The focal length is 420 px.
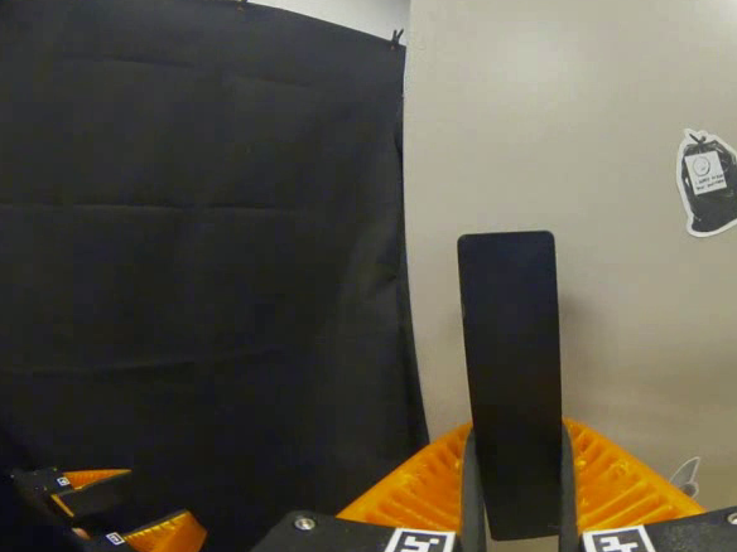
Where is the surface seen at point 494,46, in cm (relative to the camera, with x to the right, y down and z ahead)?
(5.5, -13.5, 17.1)

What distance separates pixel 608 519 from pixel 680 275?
0.399ft

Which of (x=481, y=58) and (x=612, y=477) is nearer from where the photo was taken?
(x=612, y=477)

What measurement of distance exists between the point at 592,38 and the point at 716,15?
6.9 centimetres

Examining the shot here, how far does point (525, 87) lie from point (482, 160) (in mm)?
47

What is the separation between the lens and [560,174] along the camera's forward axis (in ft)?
0.528

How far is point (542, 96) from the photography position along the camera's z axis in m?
0.161

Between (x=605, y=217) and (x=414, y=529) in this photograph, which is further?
(x=605, y=217)

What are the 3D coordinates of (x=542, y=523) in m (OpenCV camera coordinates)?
(0.053, 0.110, 0.117)

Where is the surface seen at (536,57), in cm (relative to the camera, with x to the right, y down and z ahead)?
(7.4, -12.3, 15.9)

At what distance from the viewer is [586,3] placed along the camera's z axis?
0.139 m

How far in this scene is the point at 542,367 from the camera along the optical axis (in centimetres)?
11.5

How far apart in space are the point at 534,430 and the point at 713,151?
0.488 ft

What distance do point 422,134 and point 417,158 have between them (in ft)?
0.049

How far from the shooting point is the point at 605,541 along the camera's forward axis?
0.056 m

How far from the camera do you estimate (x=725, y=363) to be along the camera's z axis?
120mm

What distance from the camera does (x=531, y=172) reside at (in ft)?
0.552

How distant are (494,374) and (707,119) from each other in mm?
152

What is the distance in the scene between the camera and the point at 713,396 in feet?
0.407

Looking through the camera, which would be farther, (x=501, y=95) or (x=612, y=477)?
(x=501, y=95)

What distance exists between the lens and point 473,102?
180mm
